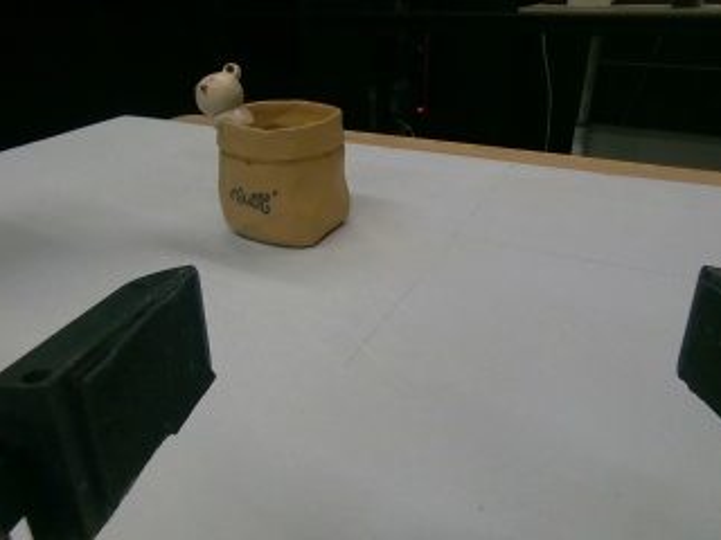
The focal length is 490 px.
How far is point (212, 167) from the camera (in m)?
0.449
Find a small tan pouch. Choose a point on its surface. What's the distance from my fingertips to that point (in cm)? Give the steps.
Where the fingertips would meet: at (441, 298), depth ≈ 11.2 cm
Small tan pouch: at (282, 183), depth ≈ 28.7 cm
Forward = object depth - fingertip depth = 28.7 - 11.2 = 17.5 cm
Right of the fingertips ≈ -7.9 cm
Down from the fingertips ≈ -5.7 cm
Distance = sqrt(forward^2 + right^2 + down^2) = sqrt(17.5^2 + (-7.9)^2 + (-5.7)^2) = 20.0 cm
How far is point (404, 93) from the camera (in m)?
2.016
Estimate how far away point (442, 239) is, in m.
0.317
